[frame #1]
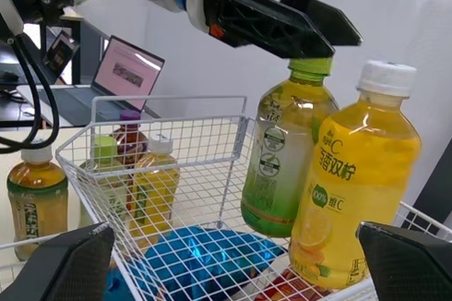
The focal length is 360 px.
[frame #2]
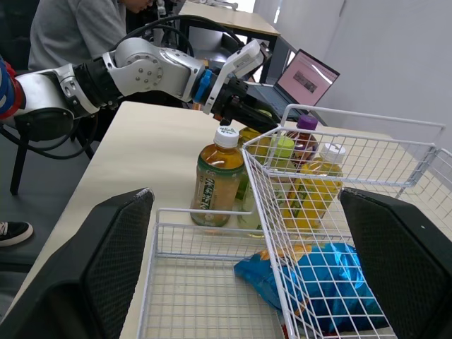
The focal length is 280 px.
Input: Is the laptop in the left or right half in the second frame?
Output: right
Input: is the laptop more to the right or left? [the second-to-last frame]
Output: left
